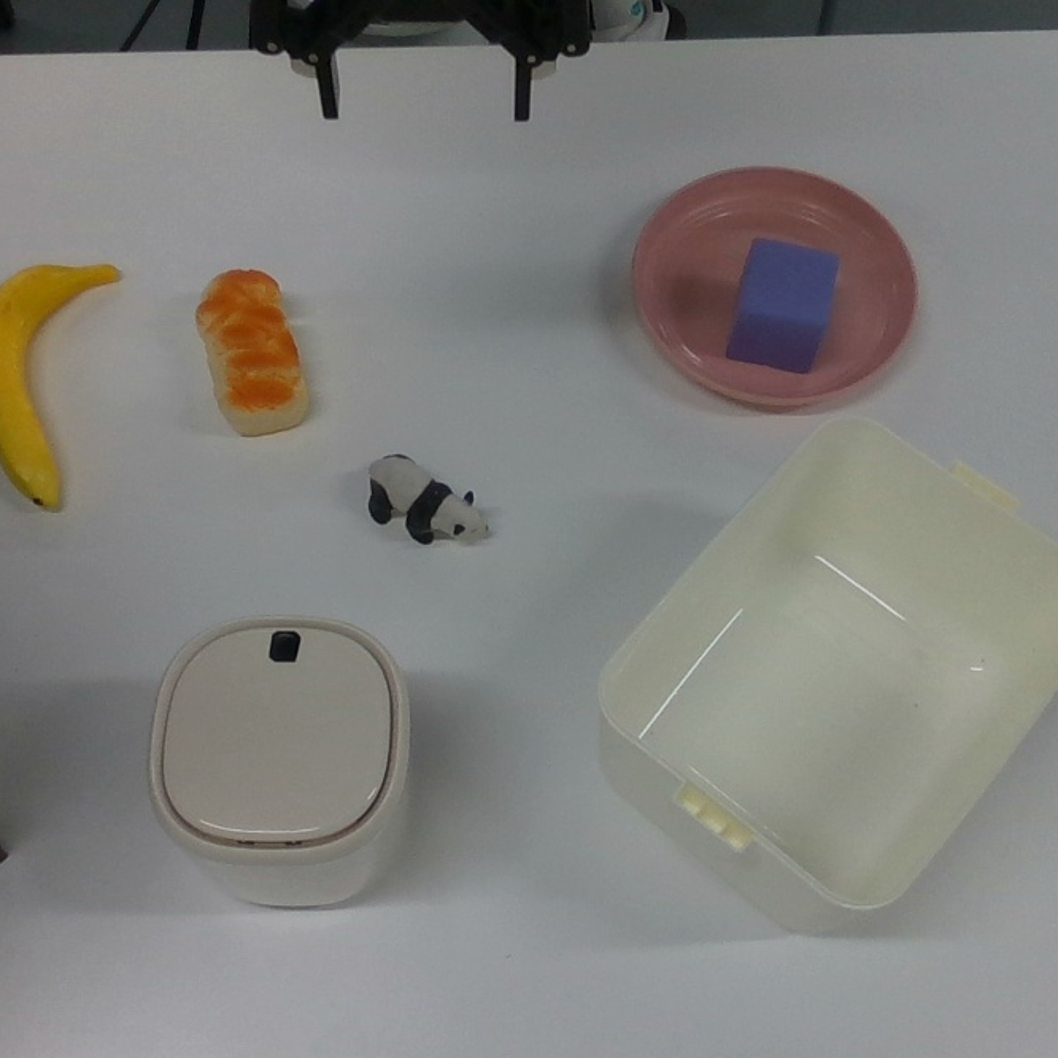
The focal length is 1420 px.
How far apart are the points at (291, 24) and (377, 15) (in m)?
0.05
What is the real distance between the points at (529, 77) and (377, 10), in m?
0.09
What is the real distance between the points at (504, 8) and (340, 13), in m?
0.07
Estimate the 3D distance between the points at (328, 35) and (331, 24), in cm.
1.3
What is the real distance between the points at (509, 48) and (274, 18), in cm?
10.5
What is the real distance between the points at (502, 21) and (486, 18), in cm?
0.8
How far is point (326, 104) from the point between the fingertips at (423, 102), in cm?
4.8
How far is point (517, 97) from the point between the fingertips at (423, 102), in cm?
4.9
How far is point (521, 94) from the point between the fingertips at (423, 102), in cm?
5.2
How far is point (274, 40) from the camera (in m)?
0.63
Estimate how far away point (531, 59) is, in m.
0.65
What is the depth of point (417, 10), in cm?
61.9
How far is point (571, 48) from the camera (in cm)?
63.7
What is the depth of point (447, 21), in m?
0.63
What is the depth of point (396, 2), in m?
0.61
